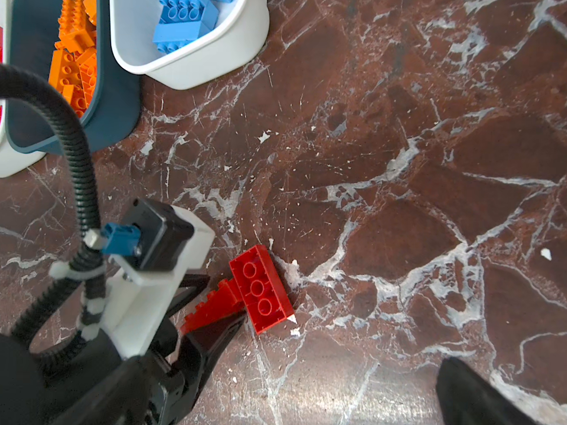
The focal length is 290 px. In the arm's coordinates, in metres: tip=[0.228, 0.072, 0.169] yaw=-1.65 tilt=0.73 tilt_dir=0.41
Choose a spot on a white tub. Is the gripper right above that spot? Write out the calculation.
White tub: pixel (229, 46)
Where the gripper would land: (362, 299)
Error right in the picture ≈ -0.105 m
Error up in the picture ≈ 0.216 m
Picture right, in the arm's axes = (cos(yaw), sin(yaw)) = (cos(-1.65), sin(-1.65)) = (-0.079, -0.997)
Picture up, in the arm's axes = (-sin(yaw), cos(yaw)) = (0.997, -0.079)
Move = error right × picture right + error up × picture up = -0.105 × (-0.079, -0.997) + 0.216 × (0.997, -0.079) = (0.224, 0.088) m
New position = tip + move = (0.228, 0.072) + (0.224, 0.088) = (0.452, 0.160) m
Length of the move = √(0.224² + 0.088²) = 0.241 m
Lined up (within 0.02 m)? 0.241 ≥ 0.02, so no
